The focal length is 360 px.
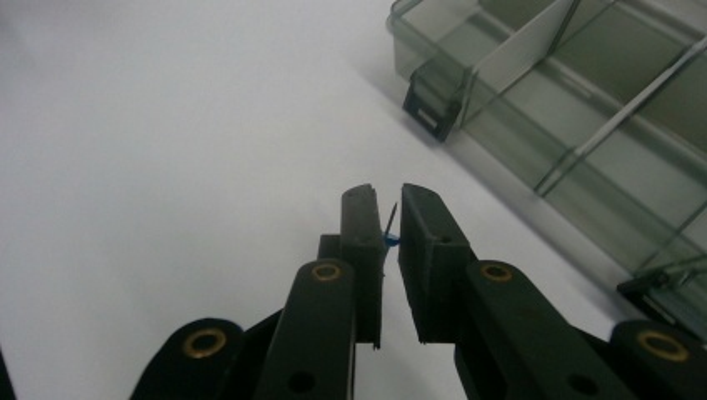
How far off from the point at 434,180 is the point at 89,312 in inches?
6.79

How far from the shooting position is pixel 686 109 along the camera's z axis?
5.83 inches

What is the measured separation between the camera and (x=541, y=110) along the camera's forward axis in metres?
0.175

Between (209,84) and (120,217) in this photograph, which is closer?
(120,217)

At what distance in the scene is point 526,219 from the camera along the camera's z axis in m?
0.158

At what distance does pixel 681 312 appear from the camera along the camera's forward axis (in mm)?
121

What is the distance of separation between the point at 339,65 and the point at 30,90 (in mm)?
194

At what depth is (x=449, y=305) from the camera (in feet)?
0.247

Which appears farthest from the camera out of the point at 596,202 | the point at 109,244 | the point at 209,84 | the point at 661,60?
the point at 209,84

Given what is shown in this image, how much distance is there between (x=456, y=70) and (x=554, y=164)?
0.052 metres

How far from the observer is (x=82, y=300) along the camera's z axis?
170mm

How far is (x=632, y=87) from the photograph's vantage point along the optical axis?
160 mm

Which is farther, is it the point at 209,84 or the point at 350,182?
the point at 209,84

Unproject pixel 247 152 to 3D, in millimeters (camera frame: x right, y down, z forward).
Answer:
(-55, -24, 188)

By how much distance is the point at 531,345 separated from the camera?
52 millimetres

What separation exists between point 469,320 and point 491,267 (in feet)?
0.037

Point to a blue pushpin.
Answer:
(389, 237)

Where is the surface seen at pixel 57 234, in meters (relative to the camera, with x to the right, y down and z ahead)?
(-0.152, 0.018, 0.185)
